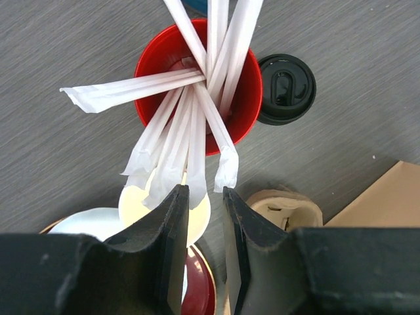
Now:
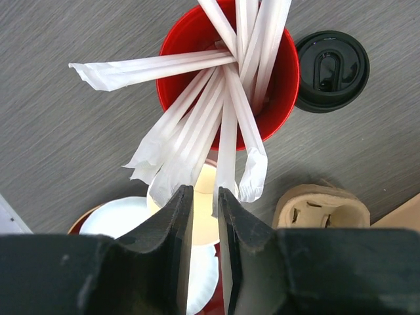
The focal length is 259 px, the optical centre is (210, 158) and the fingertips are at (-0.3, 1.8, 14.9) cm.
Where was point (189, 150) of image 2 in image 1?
[174, 157]
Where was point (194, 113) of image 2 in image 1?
[174, 124]
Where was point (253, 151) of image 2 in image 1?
[226, 149]
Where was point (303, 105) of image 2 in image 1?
[262, 118]
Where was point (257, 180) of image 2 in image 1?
[230, 174]
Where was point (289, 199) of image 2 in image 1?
[252, 203]
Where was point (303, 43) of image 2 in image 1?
[261, 64]
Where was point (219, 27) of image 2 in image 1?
[192, 45]
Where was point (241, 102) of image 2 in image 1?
[211, 111]
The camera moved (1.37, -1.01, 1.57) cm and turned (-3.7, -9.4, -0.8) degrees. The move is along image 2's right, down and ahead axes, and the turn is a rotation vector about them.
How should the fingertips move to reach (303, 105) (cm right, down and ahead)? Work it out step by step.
Match in image 1: (262, 118)
Lens distortion: small
With the camera's turn undone = (262, 118) rotated by (3.7, 9.4, 0.8) degrees = (310, 99)
Shift in x = 310 − 303 = 7 px, too small to triangulate
Depth by eye ≈ 30.0 cm
Right of the camera = (x − centre x) × depth / focal length = (303 − 210) × 30.0 / 259 = 10.8 cm
Down from the camera = (y − centre y) × depth / focal length = (105 − 158) × 30.0 / 259 = -6.1 cm
From the fingertips = (right, down, depth) − fingertips = (10.8, -6.1, 30.0) − (-0.3, 1.8, 14.9) = (11.1, -7.9, 15.1) cm
Is that point where the fingertips would close? no
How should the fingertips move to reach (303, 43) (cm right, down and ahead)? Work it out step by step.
Match in image 1: (261, 64)
Lens distortion: small
With the camera's turn undone = (261, 64) rotated by (3.7, 9.4, 0.8) degrees = (311, 40)
Shift in x = 311 − 303 = 8 px, too small to triangulate
Depth by eye ≈ 28.0 cm
Right of the camera ≈ 10.2 cm
Down from the camera ≈ -12.6 cm
From the fingertips = (right, down, depth) − fingertips = (10.2, -12.6, 28.0) − (-0.3, 1.8, 14.9) = (10.5, -14.4, 13.1) cm
Is that point where the fingertips would close? no
